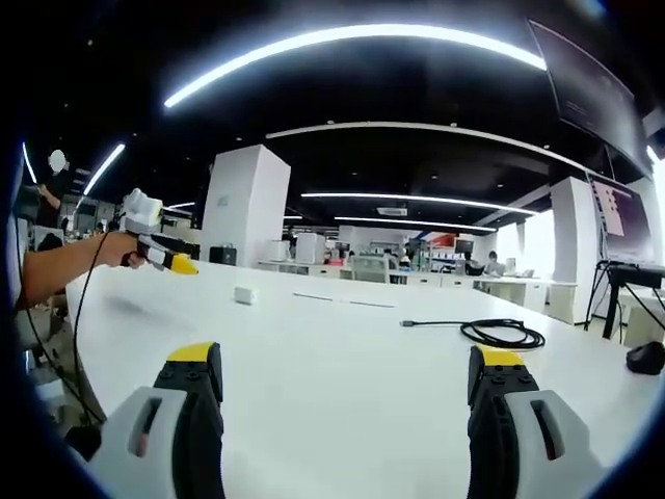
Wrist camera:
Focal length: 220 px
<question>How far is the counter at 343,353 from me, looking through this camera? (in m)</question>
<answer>about 0.25m</answer>
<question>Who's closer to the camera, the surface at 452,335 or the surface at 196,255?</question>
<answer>the surface at 452,335</answer>
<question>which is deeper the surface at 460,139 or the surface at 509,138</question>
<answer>the surface at 460,139</answer>
